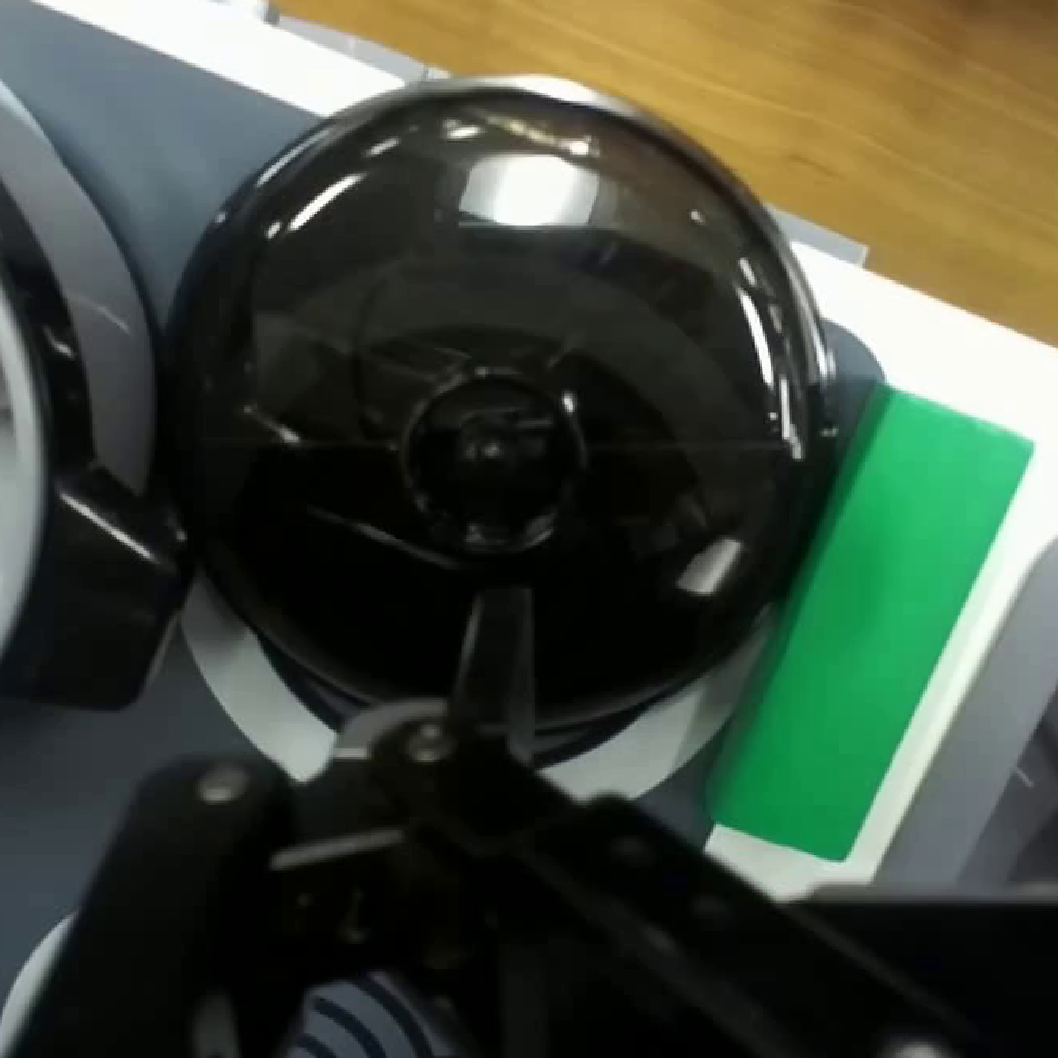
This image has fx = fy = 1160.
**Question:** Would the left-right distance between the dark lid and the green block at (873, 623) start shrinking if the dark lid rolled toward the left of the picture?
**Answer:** no

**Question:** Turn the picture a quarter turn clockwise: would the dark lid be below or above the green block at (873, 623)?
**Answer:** above

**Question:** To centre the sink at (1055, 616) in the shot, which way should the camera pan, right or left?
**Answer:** right

